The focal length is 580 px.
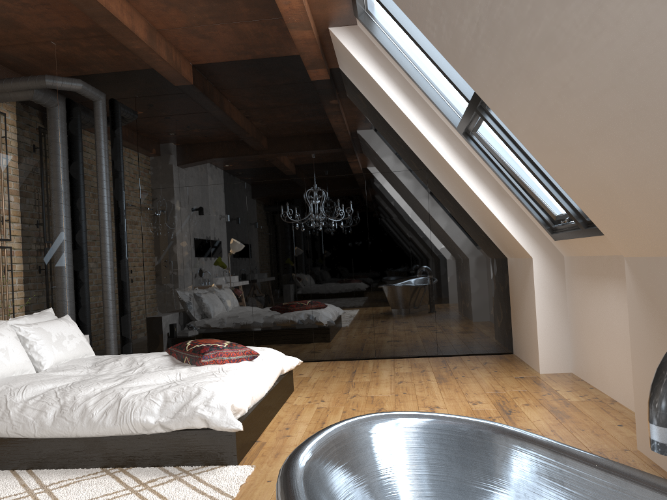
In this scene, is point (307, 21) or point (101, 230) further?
point (101, 230)

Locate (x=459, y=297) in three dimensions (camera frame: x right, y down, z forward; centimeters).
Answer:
(134, 50, 613)

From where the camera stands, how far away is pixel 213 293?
21.0 ft

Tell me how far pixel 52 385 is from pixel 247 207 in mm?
3192

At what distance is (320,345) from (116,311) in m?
2.35

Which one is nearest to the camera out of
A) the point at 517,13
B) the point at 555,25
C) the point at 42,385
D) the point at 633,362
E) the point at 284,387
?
the point at 555,25

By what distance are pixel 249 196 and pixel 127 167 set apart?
56.9 inches

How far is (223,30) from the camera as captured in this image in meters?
5.58

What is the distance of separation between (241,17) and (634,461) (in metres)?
4.67

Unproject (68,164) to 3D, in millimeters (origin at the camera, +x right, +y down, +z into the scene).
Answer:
(-3026, -979, 6602)

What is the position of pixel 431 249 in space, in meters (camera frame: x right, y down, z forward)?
(1.05, 0.00, 6.17)

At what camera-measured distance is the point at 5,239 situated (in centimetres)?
479

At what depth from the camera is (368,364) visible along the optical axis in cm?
591

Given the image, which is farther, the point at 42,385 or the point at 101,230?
the point at 101,230

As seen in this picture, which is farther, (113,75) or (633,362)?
(113,75)

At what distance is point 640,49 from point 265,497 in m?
2.31

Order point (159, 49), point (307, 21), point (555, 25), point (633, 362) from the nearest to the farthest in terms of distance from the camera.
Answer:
point (555, 25) < point (633, 362) < point (307, 21) < point (159, 49)

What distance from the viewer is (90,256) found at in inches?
258

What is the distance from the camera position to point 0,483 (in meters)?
2.98

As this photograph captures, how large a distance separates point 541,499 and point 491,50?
186 cm

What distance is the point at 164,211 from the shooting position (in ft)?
21.2

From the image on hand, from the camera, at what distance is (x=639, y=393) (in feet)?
9.60

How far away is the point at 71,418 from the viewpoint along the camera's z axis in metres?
3.18
